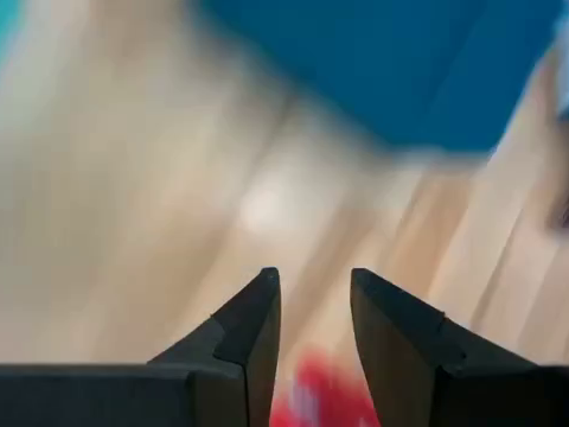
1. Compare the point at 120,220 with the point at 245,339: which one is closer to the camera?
The point at 245,339 is nearer the lens.
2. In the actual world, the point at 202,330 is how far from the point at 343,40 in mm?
Close to 216 mm.
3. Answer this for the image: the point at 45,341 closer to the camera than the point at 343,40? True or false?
True
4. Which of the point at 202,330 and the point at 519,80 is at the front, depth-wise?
The point at 202,330 sits closer.
